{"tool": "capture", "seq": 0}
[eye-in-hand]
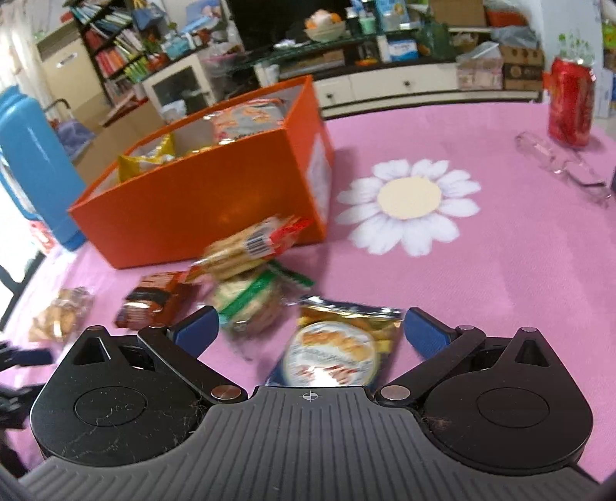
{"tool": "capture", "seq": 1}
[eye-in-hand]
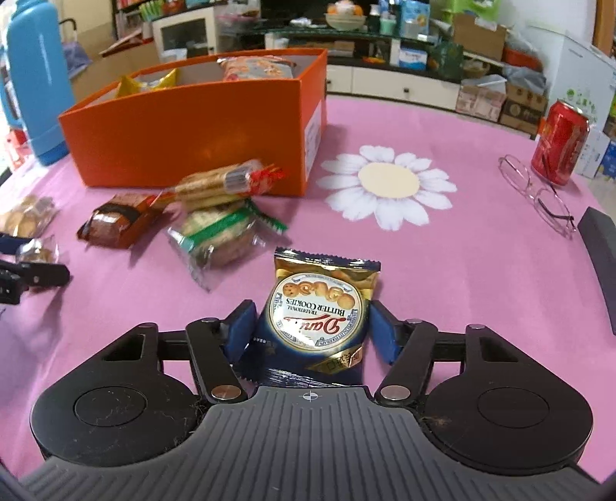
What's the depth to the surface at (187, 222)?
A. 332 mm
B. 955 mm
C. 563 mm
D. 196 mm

D

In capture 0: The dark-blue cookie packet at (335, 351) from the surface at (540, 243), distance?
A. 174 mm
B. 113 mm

A

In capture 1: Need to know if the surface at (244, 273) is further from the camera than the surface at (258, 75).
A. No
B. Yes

A

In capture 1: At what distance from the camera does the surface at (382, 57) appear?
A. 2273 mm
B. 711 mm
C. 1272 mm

C

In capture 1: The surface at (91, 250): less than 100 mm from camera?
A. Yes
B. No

B

